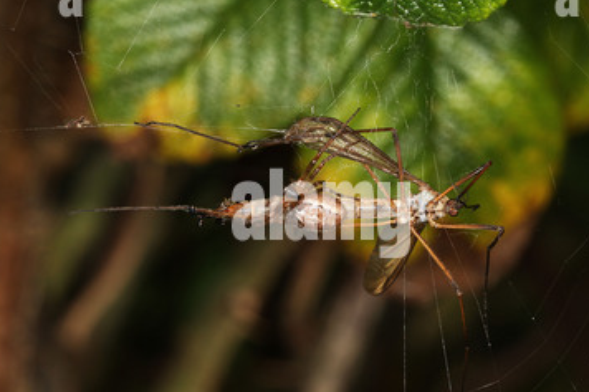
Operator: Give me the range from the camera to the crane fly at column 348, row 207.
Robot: around 12 centimetres
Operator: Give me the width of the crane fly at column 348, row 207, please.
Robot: around 2 centimetres
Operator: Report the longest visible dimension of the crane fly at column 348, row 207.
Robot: around 4 centimetres
